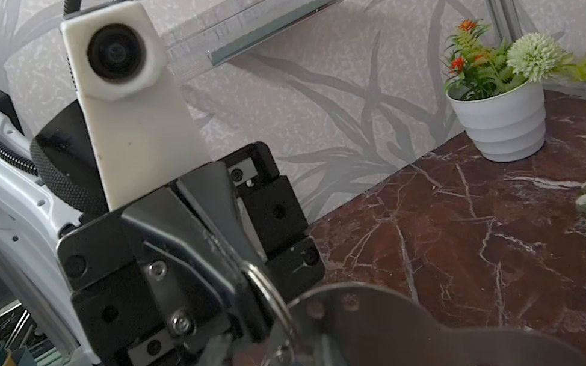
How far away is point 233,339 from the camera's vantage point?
0.117 m

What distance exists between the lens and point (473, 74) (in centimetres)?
61.2

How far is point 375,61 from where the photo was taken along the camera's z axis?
30.45 inches

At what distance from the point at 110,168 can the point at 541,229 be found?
52.1 cm

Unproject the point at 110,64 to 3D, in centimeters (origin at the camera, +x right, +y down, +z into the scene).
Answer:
(-7.2, -4.3, 15.0)

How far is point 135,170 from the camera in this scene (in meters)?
0.178

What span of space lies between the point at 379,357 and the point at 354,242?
22.87 inches

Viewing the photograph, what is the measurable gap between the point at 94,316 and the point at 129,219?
42mm

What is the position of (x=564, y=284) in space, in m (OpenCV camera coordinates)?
(0.281, 0.095, 0.460)

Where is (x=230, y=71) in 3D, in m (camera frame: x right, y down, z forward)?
(-0.116, -0.191, 0.718)

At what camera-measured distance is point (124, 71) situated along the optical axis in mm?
154

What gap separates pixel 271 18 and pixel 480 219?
40.7 cm

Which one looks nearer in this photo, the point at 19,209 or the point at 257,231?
the point at 257,231

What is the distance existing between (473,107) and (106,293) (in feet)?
1.892

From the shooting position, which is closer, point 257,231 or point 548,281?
point 257,231

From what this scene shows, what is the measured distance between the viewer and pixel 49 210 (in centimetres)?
31.3

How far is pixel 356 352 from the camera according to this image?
100 millimetres

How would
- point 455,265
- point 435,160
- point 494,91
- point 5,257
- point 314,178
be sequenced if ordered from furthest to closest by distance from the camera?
point 314,178 → point 435,160 → point 494,91 → point 455,265 → point 5,257

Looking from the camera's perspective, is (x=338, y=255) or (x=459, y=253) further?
(x=338, y=255)

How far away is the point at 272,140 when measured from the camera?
0.783 metres

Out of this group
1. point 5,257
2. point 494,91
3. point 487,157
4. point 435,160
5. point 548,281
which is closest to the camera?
point 5,257

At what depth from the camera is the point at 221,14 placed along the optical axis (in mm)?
647

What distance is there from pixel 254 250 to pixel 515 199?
0.567 m
